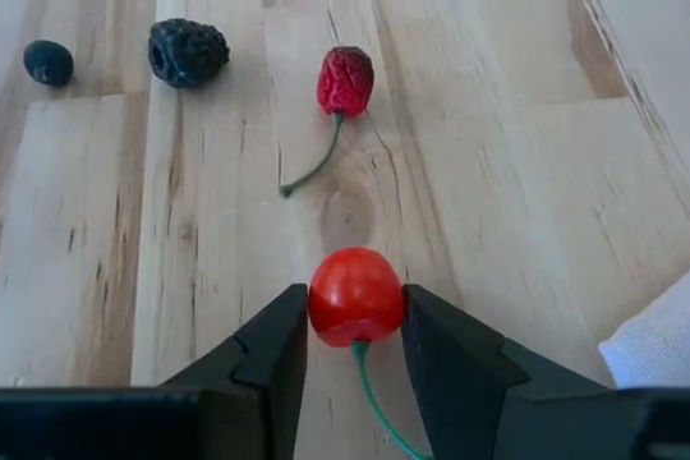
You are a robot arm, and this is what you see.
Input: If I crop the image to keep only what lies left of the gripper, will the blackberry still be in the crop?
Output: yes
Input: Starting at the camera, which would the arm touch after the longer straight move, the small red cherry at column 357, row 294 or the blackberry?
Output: the blackberry
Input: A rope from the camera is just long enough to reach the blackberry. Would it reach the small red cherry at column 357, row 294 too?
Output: yes
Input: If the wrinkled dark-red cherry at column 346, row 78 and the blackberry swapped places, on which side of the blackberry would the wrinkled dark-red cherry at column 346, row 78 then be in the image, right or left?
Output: left
